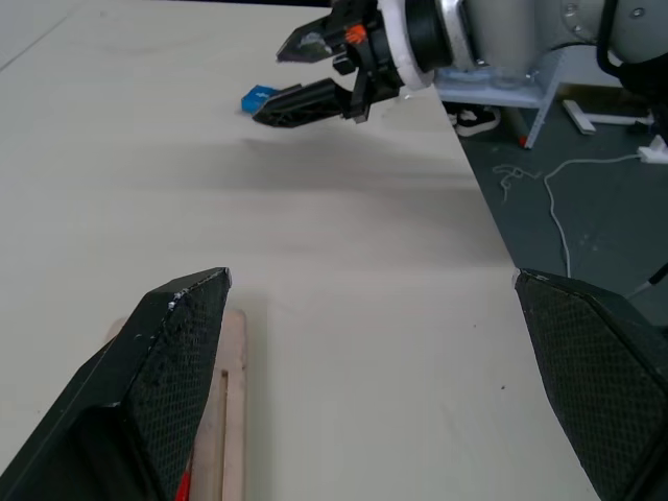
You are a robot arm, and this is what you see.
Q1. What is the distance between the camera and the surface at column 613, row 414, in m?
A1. Approx. 0.06 meters

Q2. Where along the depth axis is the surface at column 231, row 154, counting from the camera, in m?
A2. Approx. 0.28 meters

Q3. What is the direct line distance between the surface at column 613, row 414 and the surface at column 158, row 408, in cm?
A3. Approx. 7 centimeters

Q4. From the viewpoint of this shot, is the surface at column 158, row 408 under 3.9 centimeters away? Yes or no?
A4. No

